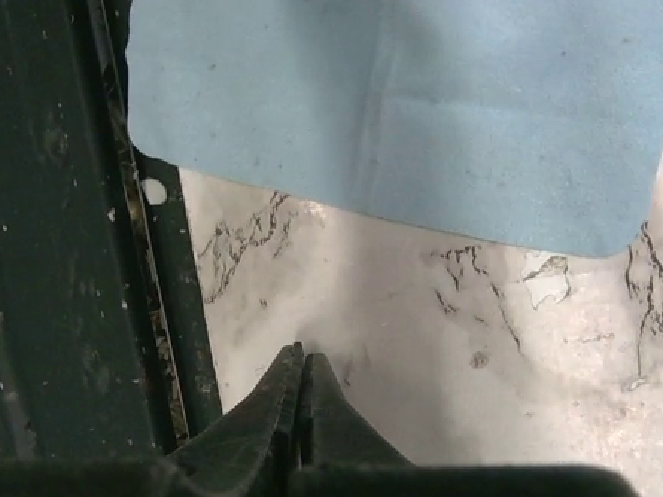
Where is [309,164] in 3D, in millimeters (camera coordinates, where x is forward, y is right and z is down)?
(148, -6, -21)

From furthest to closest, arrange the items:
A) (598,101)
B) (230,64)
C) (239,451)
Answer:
(230,64) > (598,101) > (239,451)

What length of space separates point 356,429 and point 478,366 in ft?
0.192

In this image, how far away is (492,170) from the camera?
5.42 inches

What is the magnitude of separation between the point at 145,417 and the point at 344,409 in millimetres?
88

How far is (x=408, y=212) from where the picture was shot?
0.143 metres

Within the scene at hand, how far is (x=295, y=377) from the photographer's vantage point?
12.3 cm

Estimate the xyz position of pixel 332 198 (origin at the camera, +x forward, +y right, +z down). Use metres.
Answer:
(0.147, 0.000, -0.012)

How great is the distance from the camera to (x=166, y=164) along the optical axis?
163 millimetres

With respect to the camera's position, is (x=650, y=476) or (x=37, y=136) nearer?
(x=650, y=476)

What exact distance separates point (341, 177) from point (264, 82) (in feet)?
0.102

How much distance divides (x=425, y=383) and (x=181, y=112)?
0.309 feet

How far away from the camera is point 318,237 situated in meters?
0.149

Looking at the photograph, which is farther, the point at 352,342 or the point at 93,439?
the point at 93,439

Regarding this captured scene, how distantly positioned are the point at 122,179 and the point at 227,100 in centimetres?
3.9

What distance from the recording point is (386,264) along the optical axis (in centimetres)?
14.5

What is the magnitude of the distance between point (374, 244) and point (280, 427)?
0.208 ft

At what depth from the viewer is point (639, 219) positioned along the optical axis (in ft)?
0.429

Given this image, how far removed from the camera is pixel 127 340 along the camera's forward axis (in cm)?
16.5

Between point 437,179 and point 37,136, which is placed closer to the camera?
point 437,179

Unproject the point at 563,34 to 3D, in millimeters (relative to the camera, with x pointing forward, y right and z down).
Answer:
(133, 52, -47)

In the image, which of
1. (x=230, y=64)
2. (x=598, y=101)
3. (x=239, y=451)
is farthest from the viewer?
(x=230, y=64)

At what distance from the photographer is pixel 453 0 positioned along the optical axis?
0.138m
